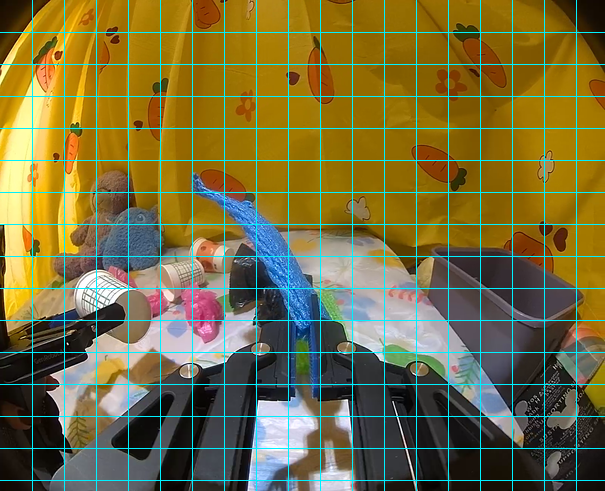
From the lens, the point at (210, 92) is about 481 mm away.
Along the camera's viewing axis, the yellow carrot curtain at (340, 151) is 451 mm out.
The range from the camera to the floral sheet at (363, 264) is 430 mm.
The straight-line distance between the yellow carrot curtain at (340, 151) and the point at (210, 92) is 382 mm.
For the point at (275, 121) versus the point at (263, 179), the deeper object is the point at (263, 179).
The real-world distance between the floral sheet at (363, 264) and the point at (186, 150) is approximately 491 mm.
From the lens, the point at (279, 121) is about 451 mm away.
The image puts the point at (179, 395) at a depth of 50 mm.
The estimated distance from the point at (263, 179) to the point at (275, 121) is 153 mm.
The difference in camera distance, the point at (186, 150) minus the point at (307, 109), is 84 mm.
